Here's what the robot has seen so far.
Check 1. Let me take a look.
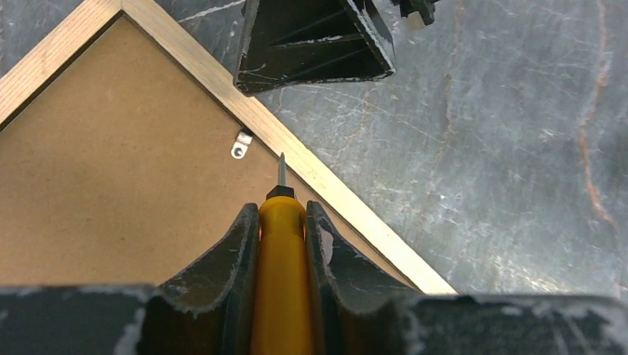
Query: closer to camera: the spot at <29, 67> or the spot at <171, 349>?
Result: The spot at <171, 349>
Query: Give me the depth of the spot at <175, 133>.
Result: 22.1 cm
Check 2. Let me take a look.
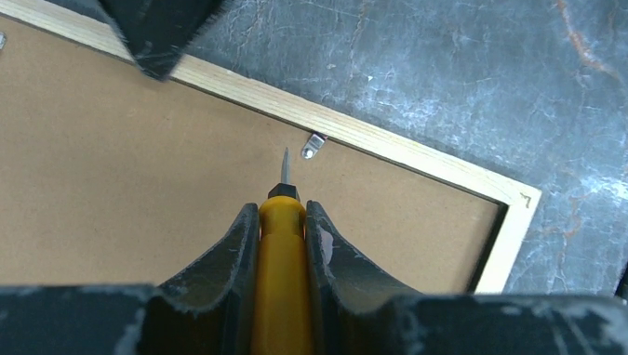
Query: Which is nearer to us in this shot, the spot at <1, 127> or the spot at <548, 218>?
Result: The spot at <1, 127>
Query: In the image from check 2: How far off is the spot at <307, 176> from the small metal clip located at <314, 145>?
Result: 1.8 cm
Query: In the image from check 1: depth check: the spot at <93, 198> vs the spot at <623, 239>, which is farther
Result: The spot at <623, 239>
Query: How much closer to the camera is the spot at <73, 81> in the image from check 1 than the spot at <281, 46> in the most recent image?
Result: 3.3 cm
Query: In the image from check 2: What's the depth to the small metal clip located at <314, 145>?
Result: 23.5 cm
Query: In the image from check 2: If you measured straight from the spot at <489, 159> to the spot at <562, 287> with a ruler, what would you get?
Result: 9.5 cm
